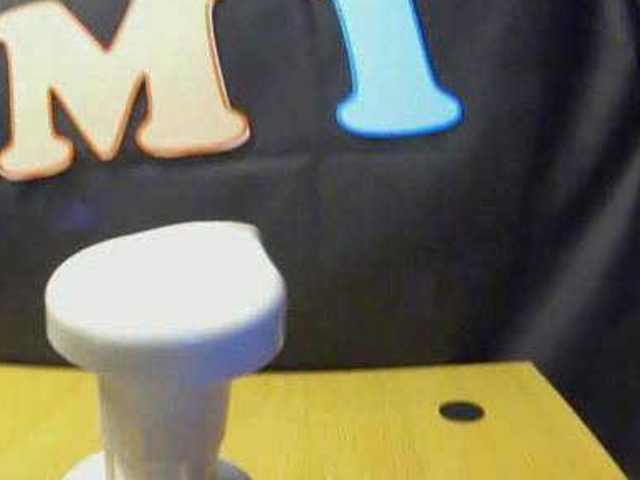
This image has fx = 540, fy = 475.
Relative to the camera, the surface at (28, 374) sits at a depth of 686 millimetres.
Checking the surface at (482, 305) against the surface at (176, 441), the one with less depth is the surface at (176, 441).
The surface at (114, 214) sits 706 millimetres from the camera.
